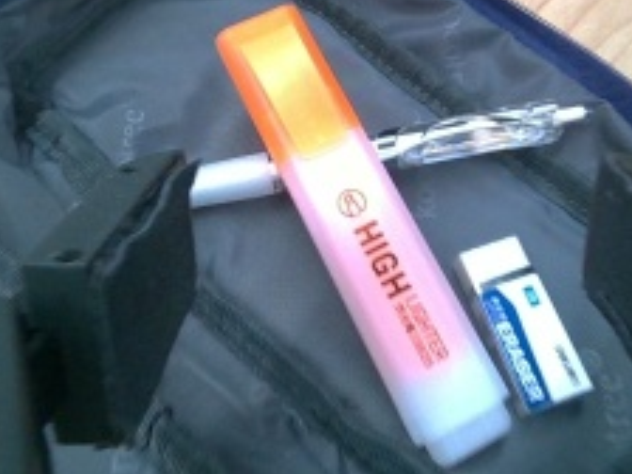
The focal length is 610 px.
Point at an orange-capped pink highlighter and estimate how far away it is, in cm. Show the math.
Location: (362, 246)
Edge pixels: (255, 16), (476, 448)
Size in the image = sqrt((476 - 255)^2 + (448 - 16)^2) = 485 px
Actual size: about 12.3 cm
Depth = focal length * actual size / size in the image = 610 * 12.3 / 485 = 15.5 cm
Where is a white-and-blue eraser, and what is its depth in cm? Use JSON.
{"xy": [523, 325], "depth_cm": 15.5}
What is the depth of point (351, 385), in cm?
15.6
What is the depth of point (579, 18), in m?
0.23
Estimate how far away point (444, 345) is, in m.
0.14
